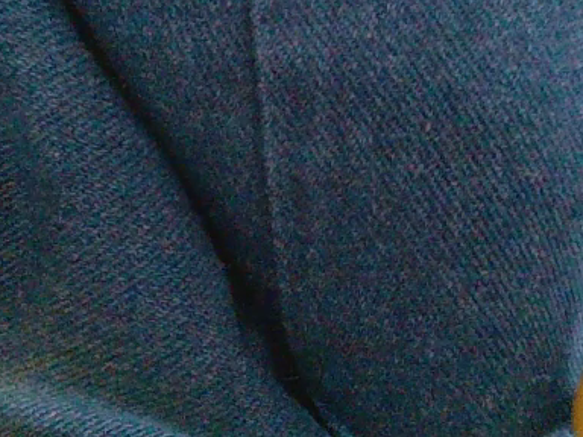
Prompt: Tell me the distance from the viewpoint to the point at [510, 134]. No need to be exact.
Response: The point at [510, 134] sits about 0.09 m away.

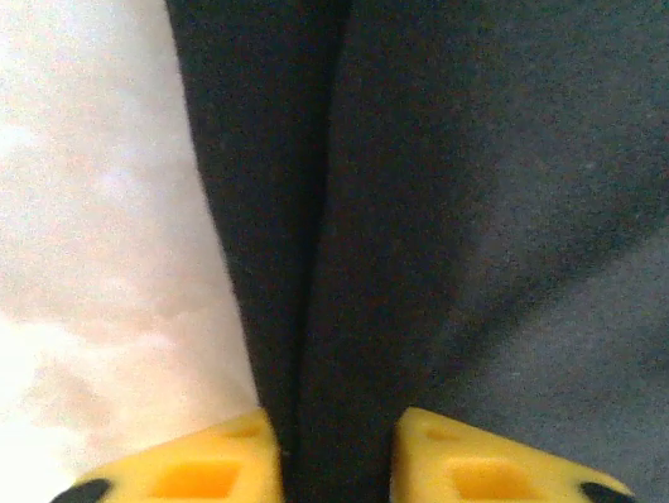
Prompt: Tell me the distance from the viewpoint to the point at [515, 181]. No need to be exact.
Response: The point at [515, 181] sits about 0.09 m away.

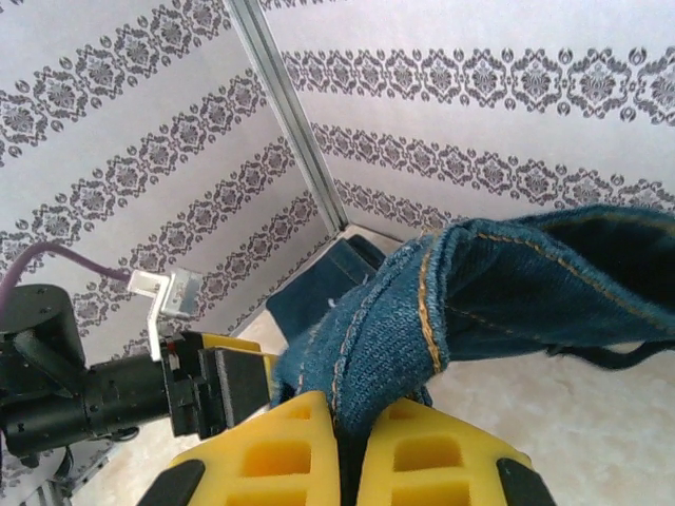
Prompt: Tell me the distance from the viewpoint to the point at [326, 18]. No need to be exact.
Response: The point at [326, 18] sits about 0.58 m away.

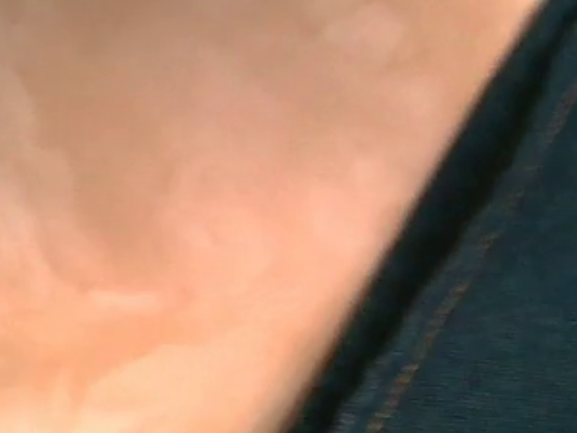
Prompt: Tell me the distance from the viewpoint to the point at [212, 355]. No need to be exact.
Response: The point at [212, 355] sits about 0.17 m away.

